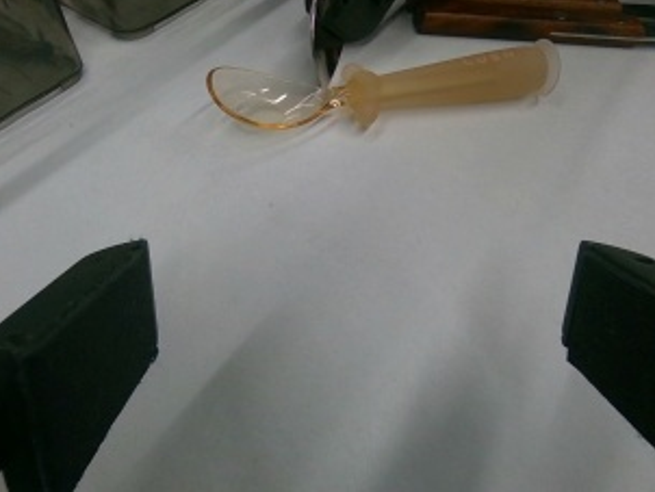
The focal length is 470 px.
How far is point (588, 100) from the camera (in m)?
0.188
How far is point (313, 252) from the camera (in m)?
0.141
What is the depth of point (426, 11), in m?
0.204
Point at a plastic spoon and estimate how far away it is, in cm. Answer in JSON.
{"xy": [512, 74], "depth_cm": 17.4}
